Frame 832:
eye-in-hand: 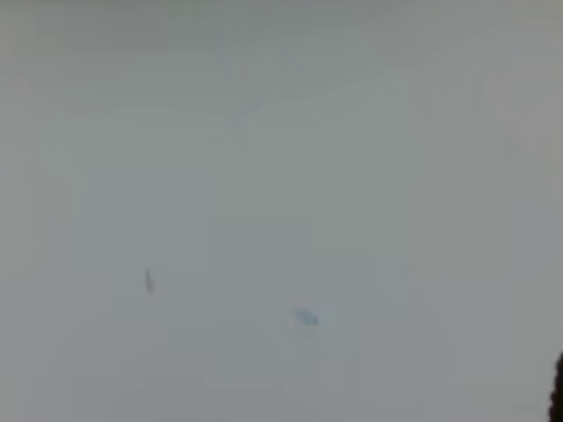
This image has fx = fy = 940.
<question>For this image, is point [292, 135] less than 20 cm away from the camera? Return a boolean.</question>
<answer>False</answer>
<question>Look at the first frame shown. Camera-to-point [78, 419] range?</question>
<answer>30.1 cm</answer>
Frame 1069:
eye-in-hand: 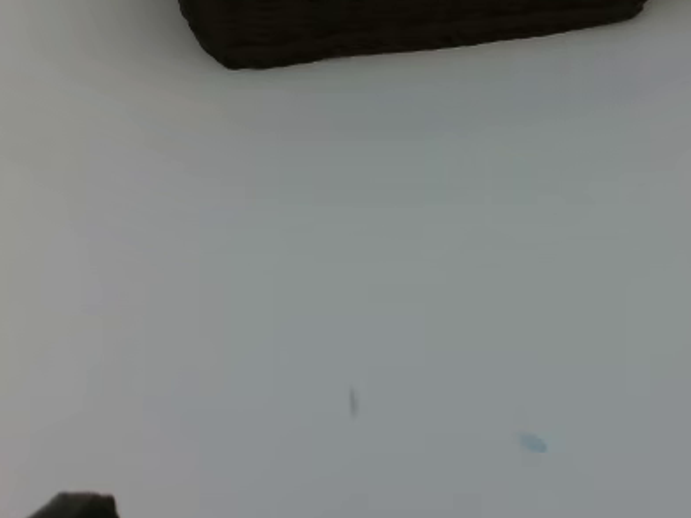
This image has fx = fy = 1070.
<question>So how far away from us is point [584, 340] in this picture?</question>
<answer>35.1 cm</answer>
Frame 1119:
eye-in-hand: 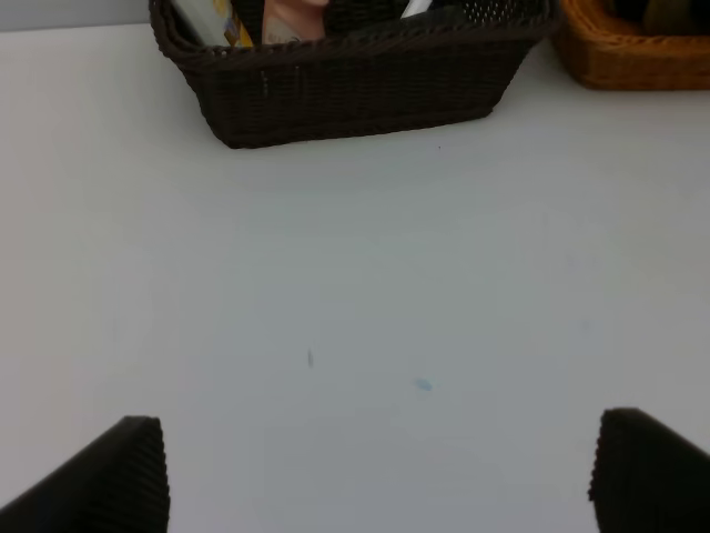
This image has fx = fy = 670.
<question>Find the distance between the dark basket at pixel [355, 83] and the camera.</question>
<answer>39.4 cm</answer>
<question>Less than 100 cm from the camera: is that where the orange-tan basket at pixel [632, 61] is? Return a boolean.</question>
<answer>True</answer>
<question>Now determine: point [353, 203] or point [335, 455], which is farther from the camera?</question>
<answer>Point [353, 203]</answer>
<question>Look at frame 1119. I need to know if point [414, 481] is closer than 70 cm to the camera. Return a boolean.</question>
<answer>True</answer>
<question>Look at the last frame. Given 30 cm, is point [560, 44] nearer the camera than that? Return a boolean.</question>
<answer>False</answer>
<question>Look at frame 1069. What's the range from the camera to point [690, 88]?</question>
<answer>43.2 cm</answer>
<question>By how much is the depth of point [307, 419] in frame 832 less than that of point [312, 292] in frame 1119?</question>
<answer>5.0 cm</answer>
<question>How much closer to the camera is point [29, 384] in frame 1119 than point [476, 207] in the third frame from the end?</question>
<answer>5.6 cm</answer>
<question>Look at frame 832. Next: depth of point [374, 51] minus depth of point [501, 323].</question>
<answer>7.7 cm</answer>
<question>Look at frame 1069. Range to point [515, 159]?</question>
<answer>40.5 cm</answer>
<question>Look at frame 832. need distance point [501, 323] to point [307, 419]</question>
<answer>8.0 cm</answer>
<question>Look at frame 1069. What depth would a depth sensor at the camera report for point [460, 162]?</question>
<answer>40.3 cm</answer>
